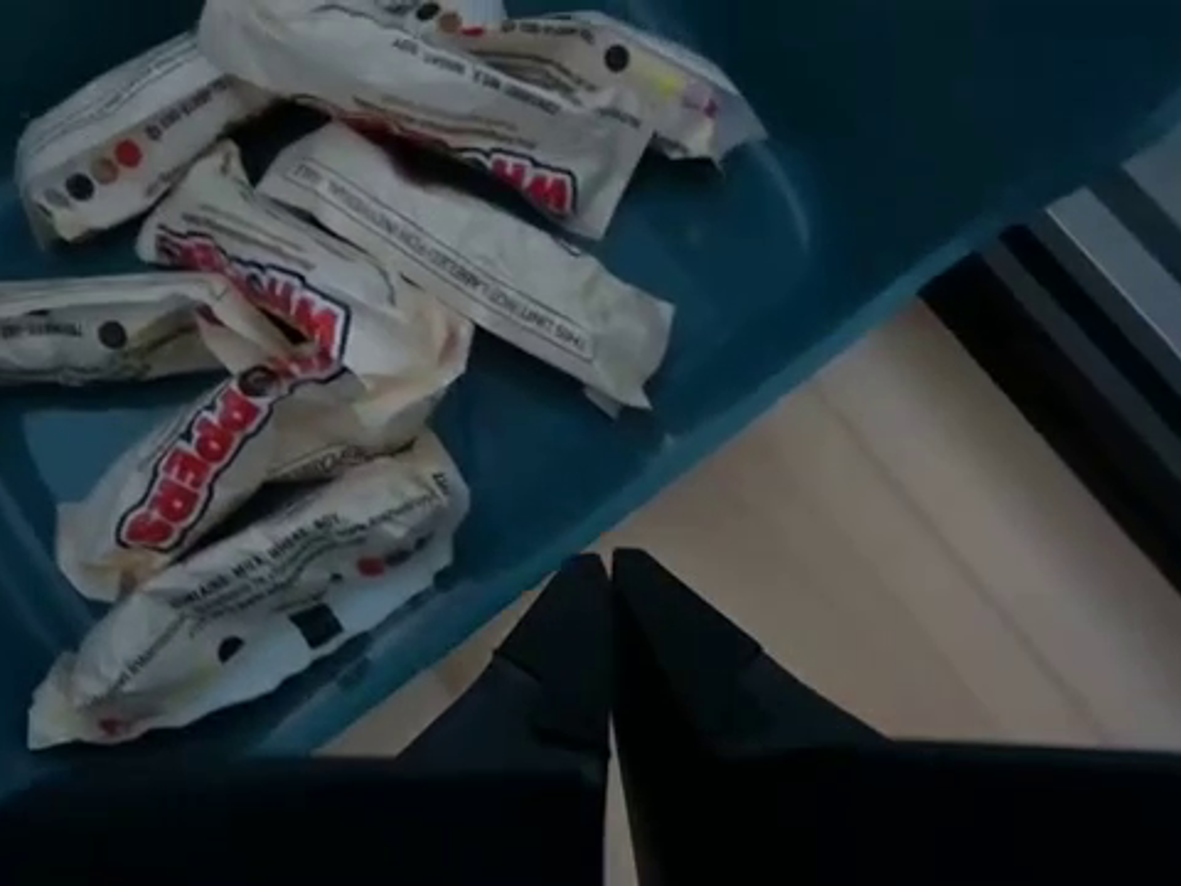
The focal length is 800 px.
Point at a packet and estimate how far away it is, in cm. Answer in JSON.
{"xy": [537, 294], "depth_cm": 15.2}
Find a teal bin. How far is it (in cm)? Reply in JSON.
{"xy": [948, 107], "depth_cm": 13.6}
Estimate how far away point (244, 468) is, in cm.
13.2
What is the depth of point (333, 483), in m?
0.14
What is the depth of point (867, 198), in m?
0.16
